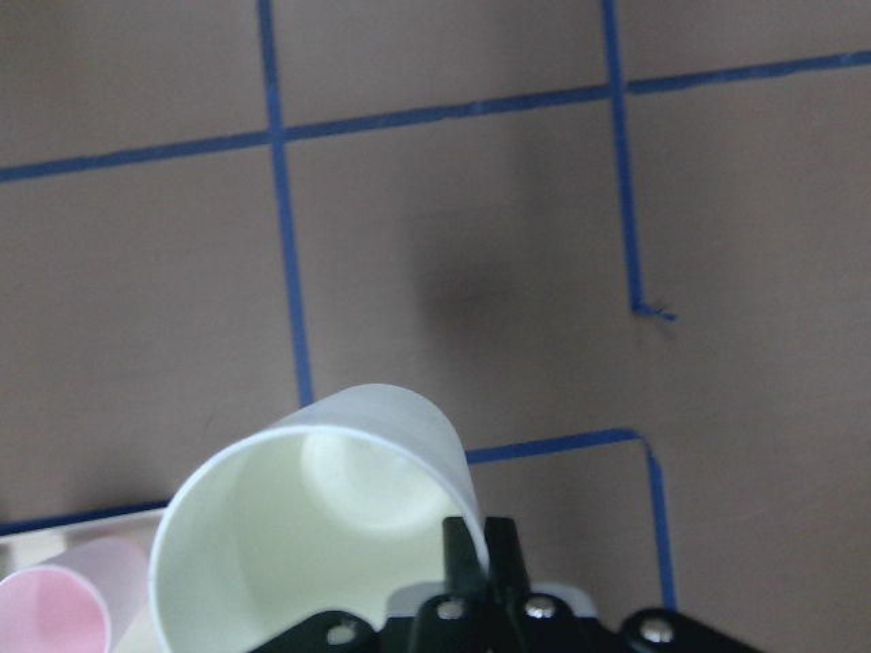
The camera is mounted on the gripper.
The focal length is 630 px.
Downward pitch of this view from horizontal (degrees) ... 89 degrees
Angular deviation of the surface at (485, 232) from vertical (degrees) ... 90 degrees
